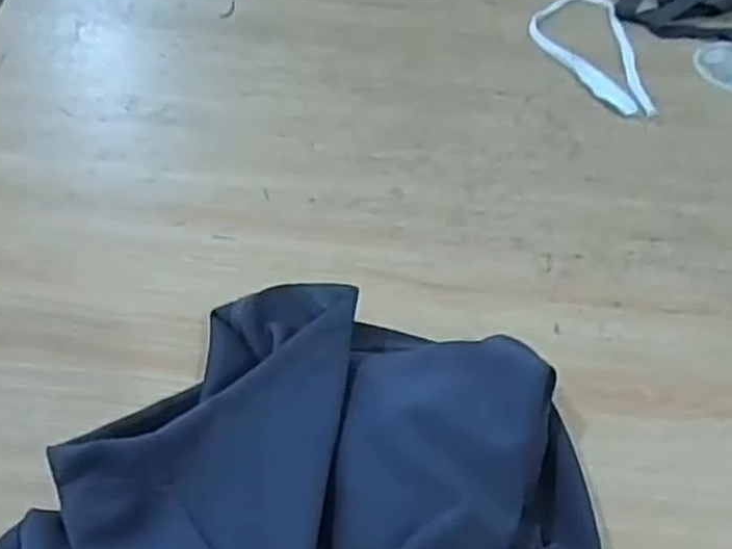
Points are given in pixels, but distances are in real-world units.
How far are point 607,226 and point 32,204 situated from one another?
0.375m

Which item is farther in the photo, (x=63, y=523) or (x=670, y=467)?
(x=670, y=467)

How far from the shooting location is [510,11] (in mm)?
700

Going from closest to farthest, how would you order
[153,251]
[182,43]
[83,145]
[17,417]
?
1. [17,417]
2. [153,251]
3. [83,145]
4. [182,43]

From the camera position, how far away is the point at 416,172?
574mm

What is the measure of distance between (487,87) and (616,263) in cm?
18.4

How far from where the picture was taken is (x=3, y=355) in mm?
446

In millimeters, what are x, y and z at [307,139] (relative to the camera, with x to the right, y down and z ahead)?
(-42, -96, 586)

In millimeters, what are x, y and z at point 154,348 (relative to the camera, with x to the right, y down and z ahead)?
(-120, 42, 460)

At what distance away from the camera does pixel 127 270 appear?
0.496 m

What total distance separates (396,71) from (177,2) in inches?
7.74

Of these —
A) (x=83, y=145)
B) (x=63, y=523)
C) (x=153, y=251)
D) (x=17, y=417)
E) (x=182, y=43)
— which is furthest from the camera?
(x=182, y=43)

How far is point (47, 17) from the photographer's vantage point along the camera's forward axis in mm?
646

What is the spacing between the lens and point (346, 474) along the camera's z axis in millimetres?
361

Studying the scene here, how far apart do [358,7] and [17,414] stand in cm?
43.9

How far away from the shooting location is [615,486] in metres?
0.428

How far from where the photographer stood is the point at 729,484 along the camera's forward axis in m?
0.435

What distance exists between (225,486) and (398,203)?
0.880 feet

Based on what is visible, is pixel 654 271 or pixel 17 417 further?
pixel 654 271

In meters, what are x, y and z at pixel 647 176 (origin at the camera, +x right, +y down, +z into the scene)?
(0.197, -0.069, 0.587)

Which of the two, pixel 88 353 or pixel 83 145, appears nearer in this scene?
pixel 88 353

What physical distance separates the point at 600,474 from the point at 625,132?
0.949 feet

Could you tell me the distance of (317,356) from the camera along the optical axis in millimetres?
398
